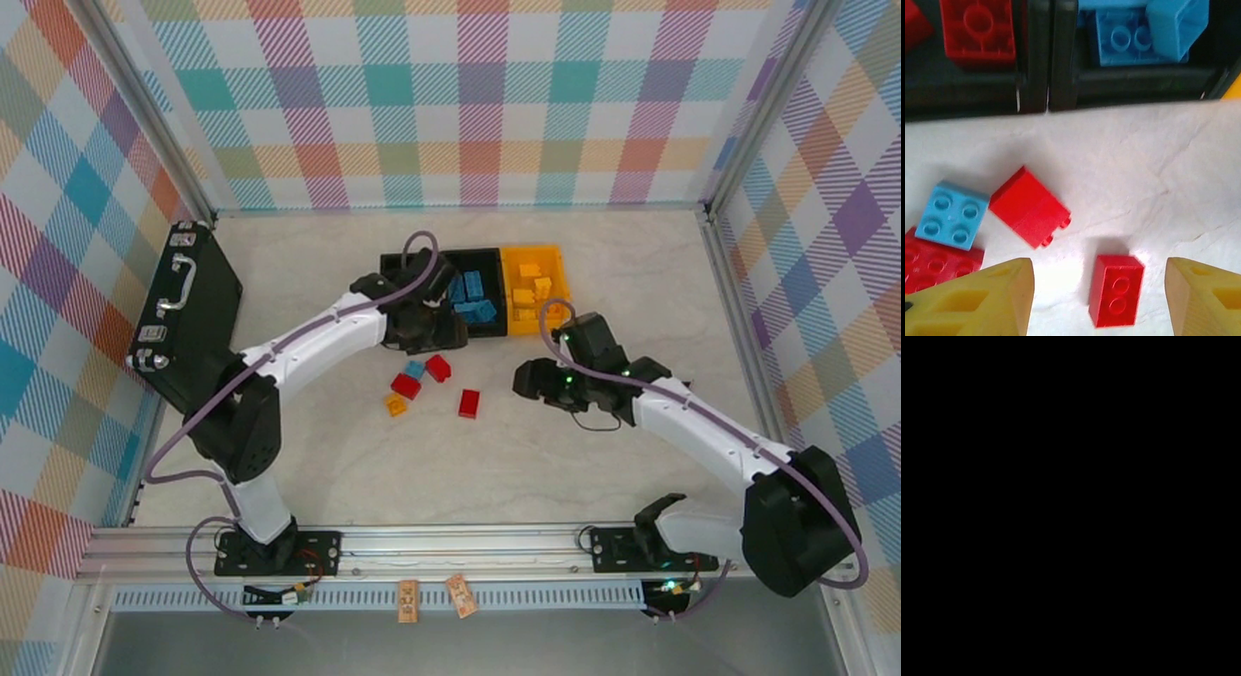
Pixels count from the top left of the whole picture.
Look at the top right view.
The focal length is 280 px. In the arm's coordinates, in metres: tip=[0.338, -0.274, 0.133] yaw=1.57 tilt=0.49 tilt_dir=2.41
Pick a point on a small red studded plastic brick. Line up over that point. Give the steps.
Small red studded plastic brick: at (1115, 290)
Going straight down, the gripper lands at: (1054, 214)
Gap right in the picture ~ 0.044 m
Gap up in the picture ~ -0.063 m
Picture right, in the arm's axes = (cos(yaw), sin(yaw)) = (cos(1.57), sin(1.57)) = (0.001, 1.000)
Picture up, in the arm's axes = (-sin(yaw), cos(yaw)) = (-1.000, 0.001)
Move = gap right * picture right + gap up * picture up = 0.044 * (0.001, 1.000) + (-0.063) * (-1.000, 0.001) = (0.063, 0.044) m
New position = tip + move = (0.338, -0.274) + (0.063, 0.044) = (0.401, -0.230) m
Length of the move = sqrt(0.063**2 + 0.044**2) = 0.077 m
Lined up already (within 0.02 m)? 0.077 >= 0.02, so no
